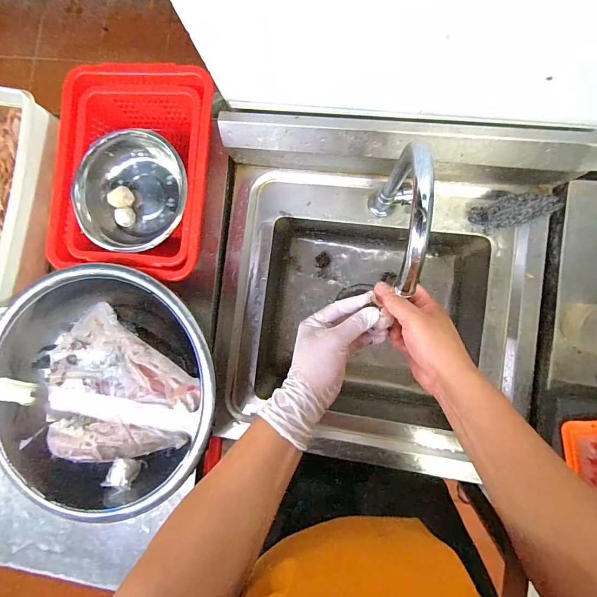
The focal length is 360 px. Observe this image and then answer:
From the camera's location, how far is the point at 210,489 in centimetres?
36.1

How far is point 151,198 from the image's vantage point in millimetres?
563

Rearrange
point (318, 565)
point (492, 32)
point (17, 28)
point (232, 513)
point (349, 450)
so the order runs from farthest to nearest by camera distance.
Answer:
1. point (17, 28)
2. point (349, 450)
3. point (492, 32)
4. point (232, 513)
5. point (318, 565)

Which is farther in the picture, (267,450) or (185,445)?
(185,445)

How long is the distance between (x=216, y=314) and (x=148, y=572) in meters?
0.354

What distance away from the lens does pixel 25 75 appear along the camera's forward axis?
1415mm

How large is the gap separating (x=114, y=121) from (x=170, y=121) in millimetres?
87

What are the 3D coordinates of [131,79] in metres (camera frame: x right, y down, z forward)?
(-0.249, -0.327, 0.505)

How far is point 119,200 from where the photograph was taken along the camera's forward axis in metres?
0.539

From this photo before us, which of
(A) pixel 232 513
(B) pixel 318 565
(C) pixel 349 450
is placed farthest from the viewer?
(C) pixel 349 450

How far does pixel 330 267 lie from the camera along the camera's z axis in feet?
2.473

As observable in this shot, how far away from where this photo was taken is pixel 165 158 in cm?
51.8

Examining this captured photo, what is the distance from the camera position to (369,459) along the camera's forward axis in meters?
0.593

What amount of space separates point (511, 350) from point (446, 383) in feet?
0.801

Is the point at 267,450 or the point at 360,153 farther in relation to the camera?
the point at 360,153

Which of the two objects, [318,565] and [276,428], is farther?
[276,428]

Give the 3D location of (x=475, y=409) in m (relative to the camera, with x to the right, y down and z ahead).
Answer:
(0.175, 0.108, 0.372)

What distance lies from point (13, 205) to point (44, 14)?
154.2 centimetres

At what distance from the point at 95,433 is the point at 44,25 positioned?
5.907 feet

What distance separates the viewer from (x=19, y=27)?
1411mm

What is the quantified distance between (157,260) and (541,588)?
54.0cm

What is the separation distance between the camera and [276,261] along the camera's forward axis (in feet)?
2.443

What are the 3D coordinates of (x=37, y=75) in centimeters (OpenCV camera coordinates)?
(-110.1, -94.1, 141.8)
